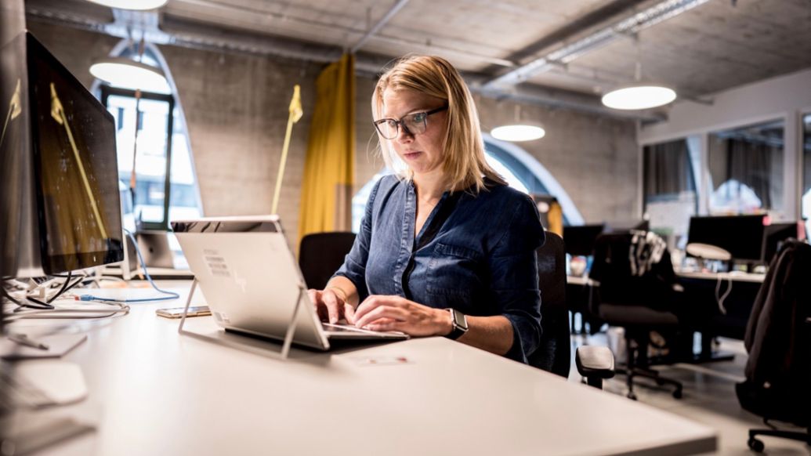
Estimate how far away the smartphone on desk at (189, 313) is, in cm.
122.1
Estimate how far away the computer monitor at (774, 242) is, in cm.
426.6
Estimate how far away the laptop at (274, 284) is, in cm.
85.1
